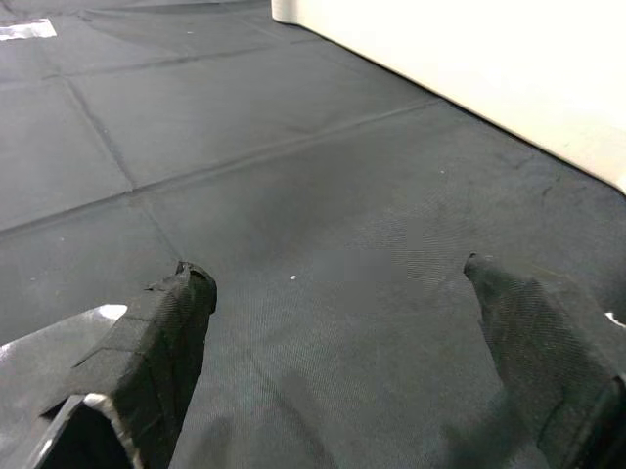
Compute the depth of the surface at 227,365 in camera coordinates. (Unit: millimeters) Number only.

157

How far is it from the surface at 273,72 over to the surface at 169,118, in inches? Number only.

4.9

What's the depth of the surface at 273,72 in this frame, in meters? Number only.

0.381

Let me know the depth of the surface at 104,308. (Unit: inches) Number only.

6.7

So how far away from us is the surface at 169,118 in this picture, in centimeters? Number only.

30.5

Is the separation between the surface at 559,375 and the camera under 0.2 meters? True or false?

true

